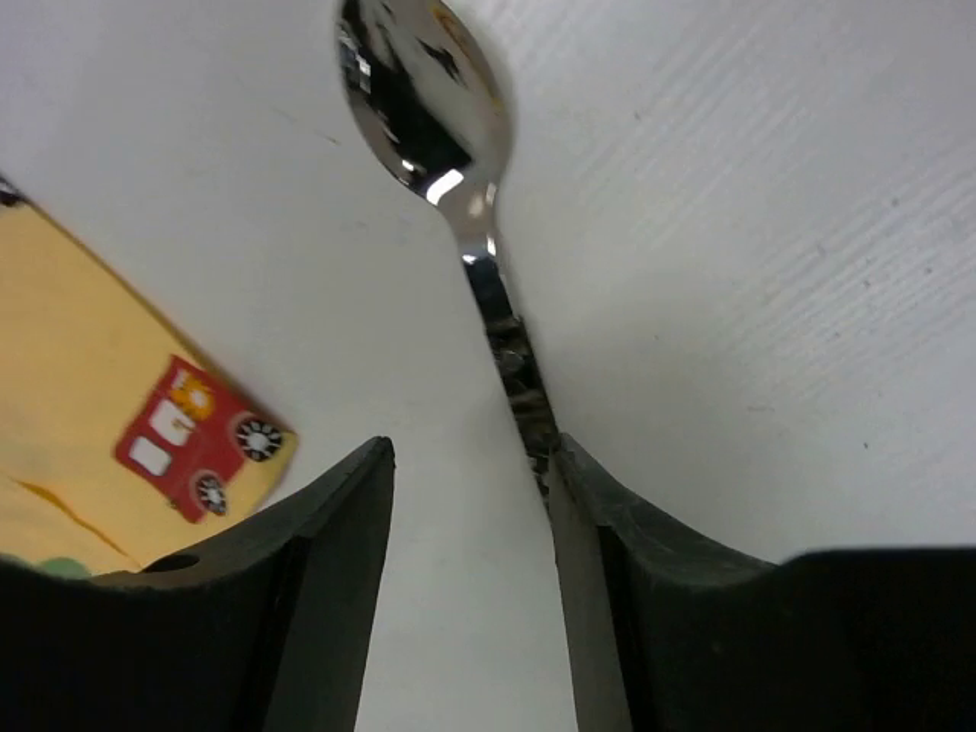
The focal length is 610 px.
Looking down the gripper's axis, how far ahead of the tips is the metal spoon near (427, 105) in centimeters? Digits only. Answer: 8.2
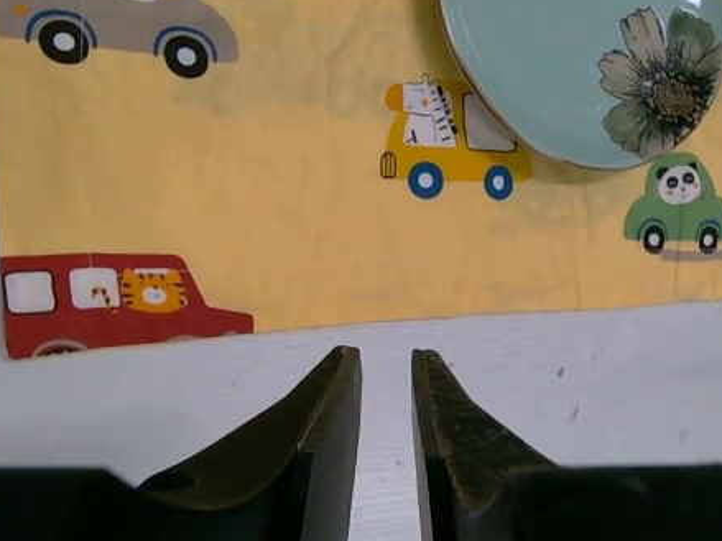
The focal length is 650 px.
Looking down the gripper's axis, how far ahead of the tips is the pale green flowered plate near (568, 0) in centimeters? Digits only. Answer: 25.2
